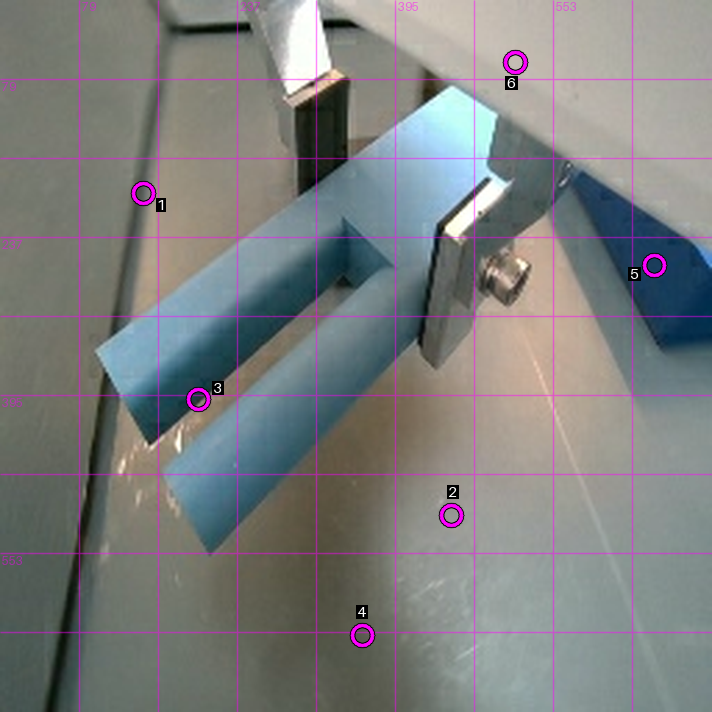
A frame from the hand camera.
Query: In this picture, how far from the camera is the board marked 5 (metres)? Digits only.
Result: 0.270
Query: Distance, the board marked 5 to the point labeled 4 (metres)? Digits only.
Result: 0.243
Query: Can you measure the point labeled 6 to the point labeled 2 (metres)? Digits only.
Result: 0.180
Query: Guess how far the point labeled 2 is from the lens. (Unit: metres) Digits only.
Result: 0.217
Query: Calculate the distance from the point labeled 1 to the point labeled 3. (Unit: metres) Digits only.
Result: 0.248
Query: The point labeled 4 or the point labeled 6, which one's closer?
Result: point labeled 6
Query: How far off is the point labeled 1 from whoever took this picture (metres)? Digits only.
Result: 0.327
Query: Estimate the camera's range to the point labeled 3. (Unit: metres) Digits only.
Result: 0.131
